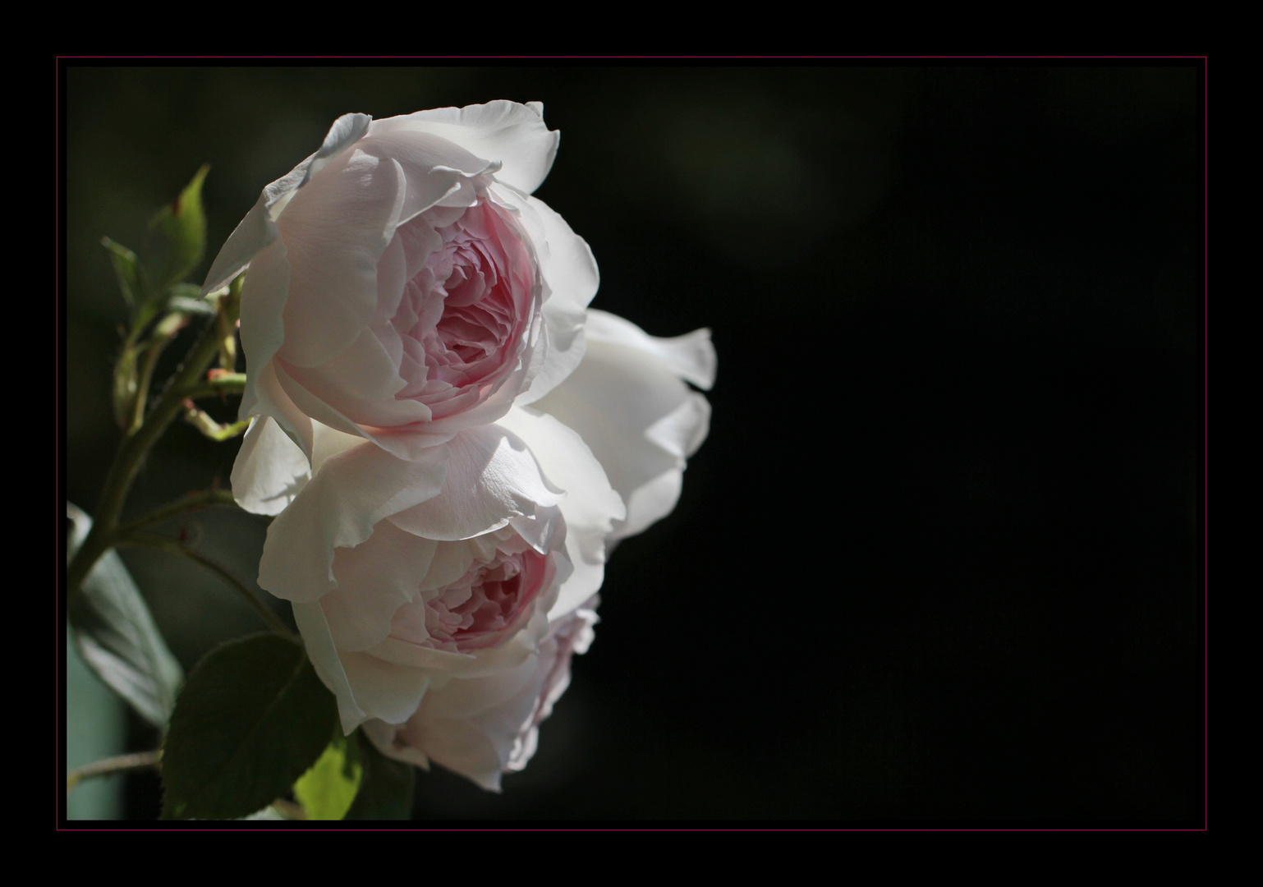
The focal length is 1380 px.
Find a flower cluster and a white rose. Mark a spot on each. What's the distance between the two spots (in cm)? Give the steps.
Flower cluster: at (443, 425), depth ≈ 30.8 cm
White rose: at (408, 279), depth ≈ 30.8 cm
Offset across the image ≈ 3.3 cm
Depth offset = 30.8 - 30.8 = 0.0 cm
Total distance = sqrt(offset across the image^2 + depth offset^2) = sqrt(3.3^2 + 0.0^2) = 3.3 cm
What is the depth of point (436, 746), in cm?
36.6
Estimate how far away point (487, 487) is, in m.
0.310
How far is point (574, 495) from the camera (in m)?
0.342
